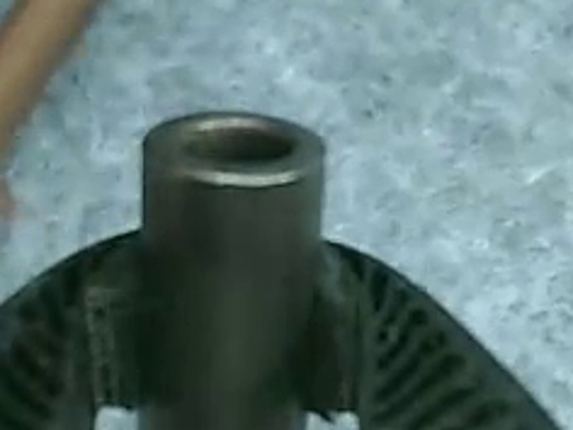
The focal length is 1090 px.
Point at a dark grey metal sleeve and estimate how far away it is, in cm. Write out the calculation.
Pixel: (231, 180)
Opposite edges: (149, 301), (311, 301)
Span in pixels = 311 - 149 = 162 px
Actual span ≈ 1.7 cm
Distance from the camera = focal length * actual span / span in pixels = 1090 * 1.7 / 162 = 11.4 cm
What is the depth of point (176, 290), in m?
0.109
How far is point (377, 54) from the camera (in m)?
0.160
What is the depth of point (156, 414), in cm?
11.4
